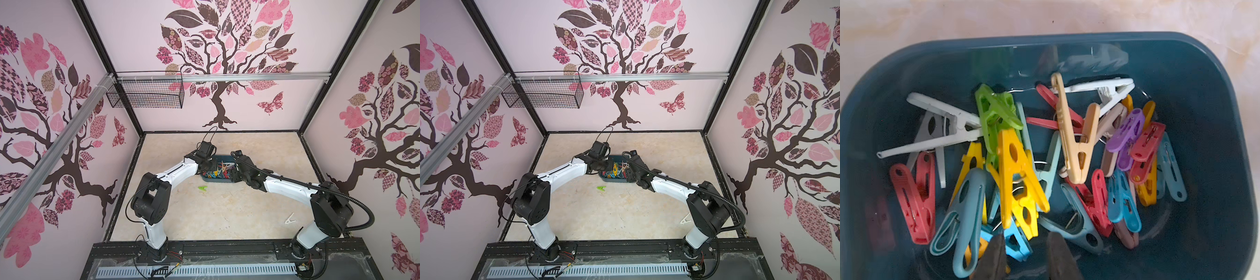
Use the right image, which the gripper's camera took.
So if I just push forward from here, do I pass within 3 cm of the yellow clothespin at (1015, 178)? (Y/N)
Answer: Y.
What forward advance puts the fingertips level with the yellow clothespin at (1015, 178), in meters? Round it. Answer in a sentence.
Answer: The yellow clothespin at (1015, 178) lies ahead of the gripper tips, along the gripper axis, by 0.06 m.
